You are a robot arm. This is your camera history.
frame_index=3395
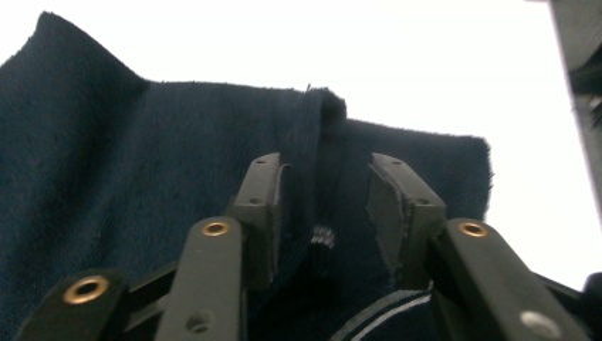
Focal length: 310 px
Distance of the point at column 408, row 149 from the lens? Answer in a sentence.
The distance from the camera to the point at column 408, row 149 comes out to 161 mm.
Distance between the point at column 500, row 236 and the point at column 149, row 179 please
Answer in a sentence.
The vector from the point at column 500, row 236 to the point at column 149, row 179 has a length of 155 mm.
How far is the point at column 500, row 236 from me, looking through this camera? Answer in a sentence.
The distance between the lens and the point at column 500, row 236 is 68 mm.
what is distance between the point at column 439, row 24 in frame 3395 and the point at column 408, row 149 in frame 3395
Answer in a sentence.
From the point at column 439, row 24 in frame 3395 to the point at column 408, row 149 in frame 3395 it is 150 mm.
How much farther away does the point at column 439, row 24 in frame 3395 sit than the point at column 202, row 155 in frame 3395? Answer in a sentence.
The depth of the point at column 439, row 24 in frame 3395 minus the depth of the point at column 202, row 155 in frame 3395 comes out to 83 mm.
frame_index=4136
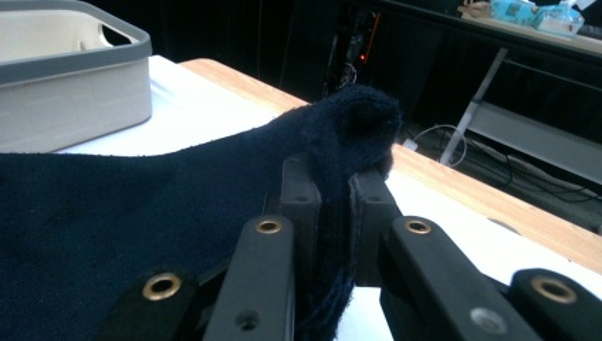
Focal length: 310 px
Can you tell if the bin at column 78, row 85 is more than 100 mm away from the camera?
Yes.
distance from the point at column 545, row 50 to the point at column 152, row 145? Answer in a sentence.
Between the point at column 545, row 50 and the point at column 152, row 145, the distance is 923 mm.
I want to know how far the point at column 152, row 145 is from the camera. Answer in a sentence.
From where the picture was taken, the point at column 152, row 145 is about 319 mm away.
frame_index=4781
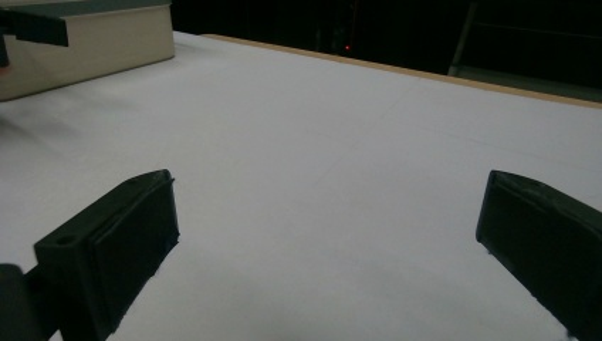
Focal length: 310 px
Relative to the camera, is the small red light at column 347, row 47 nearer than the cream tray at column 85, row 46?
No.
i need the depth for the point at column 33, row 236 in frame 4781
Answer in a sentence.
The picture puts the point at column 33, row 236 in frame 4781 at a depth of 174 mm.
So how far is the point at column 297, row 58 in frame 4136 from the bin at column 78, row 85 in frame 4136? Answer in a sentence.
Going straight from the point at column 297, row 58 in frame 4136 to the bin at column 78, row 85 in frame 4136 covers 1273 mm.
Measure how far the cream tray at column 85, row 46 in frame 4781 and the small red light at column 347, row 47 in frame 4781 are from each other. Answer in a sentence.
Taking depth into account, the cream tray at column 85, row 46 in frame 4781 and the small red light at column 347, row 47 in frame 4781 are 1831 mm apart.
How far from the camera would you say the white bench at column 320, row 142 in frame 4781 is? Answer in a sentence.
The z-distance from the camera to the white bench at column 320, row 142 in frame 4781 is 266 mm.
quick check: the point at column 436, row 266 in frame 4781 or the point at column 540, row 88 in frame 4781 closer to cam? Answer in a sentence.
Comparing the point at column 436, row 266 in frame 4781 with the point at column 540, row 88 in frame 4781, the nearer to the camera is the point at column 436, row 266 in frame 4781.
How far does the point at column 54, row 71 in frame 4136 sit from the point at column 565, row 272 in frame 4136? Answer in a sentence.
A straight line from the point at column 565, row 272 in frame 4136 to the point at column 54, row 71 in frame 4136 would be 462 mm long.
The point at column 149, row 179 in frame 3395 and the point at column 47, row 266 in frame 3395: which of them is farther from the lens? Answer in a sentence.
Of the point at column 149, row 179 in frame 3395 and the point at column 47, row 266 in frame 3395, the one sitting further away is the point at column 149, row 179 in frame 3395.
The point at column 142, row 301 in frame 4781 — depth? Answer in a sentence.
The z-distance from the camera to the point at column 142, row 301 in frame 4781 is 141 mm.
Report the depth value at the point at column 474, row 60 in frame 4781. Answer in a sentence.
The scene depth at the point at column 474, row 60 in frame 4781 is 1458 mm.
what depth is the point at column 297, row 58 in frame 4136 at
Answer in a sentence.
Seen from the camera, the point at column 297, row 58 in frame 4136 lies at a depth of 1450 mm.
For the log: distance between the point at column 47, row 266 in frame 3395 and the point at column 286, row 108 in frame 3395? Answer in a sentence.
The point at column 47, row 266 in frame 3395 and the point at column 286, row 108 in frame 3395 sit about 133 mm from each other.
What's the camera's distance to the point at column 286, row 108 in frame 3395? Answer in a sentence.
From the lens, the point at column 286, row 108 in frame 3395 is about 178 mm away.
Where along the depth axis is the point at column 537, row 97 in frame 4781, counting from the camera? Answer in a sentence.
The estimated depth of the point at column 537, row 97 in frame 4781 from the camera is 416 mm.
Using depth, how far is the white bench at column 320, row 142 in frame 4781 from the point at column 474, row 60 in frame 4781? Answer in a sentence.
The distance from the white bench at column 320, row 142 in frame 4781 to the point at column 474, row 60 in frame 4781 is 1526 mm.
